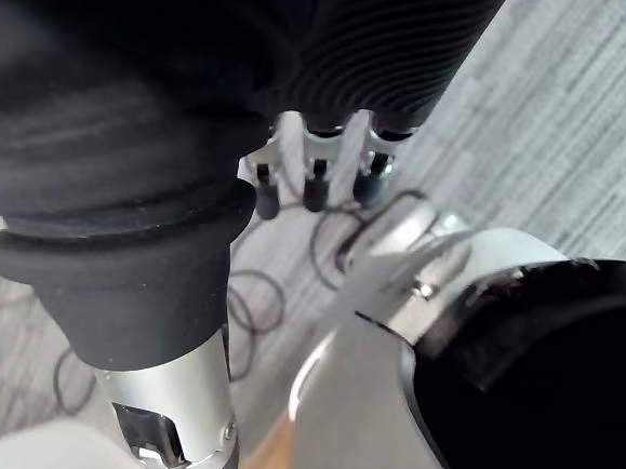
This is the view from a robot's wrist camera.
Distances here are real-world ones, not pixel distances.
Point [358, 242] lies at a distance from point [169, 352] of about 52.1 cm.
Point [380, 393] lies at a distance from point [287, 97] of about 12.1 cm.
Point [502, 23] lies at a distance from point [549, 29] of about 6.7 cm.
